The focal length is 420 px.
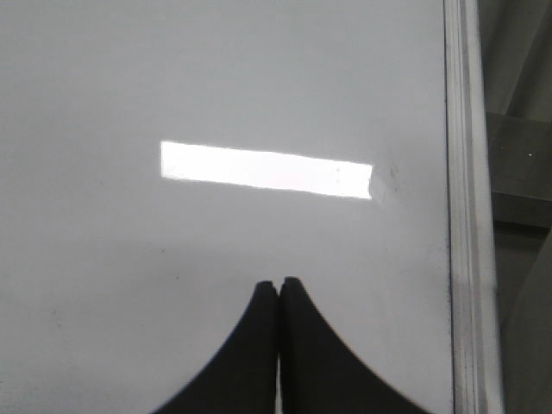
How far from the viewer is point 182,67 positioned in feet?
0.706

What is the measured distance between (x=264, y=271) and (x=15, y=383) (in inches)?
4.10

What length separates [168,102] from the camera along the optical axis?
20.7 centimetres

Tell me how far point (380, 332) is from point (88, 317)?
125 millimetres

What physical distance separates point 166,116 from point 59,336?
4.17 inches

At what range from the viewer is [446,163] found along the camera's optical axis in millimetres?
226

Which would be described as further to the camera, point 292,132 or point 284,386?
point 292,132

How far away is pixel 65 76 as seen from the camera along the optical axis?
0.203m

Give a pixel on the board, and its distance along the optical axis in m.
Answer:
(215, 96), 0.213 m

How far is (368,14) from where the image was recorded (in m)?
0.249

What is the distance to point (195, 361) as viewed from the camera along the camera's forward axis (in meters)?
0.173

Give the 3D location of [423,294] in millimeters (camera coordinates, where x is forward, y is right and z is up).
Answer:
(200, 68, -45)

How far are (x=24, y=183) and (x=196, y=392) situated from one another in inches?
6.11

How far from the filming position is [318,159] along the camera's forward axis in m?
0.213

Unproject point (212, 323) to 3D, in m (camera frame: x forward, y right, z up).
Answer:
(0.178, -0.028, -0.053)

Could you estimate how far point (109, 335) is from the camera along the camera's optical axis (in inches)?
6.73

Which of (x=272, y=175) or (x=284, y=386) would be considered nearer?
(x=284, y=386)
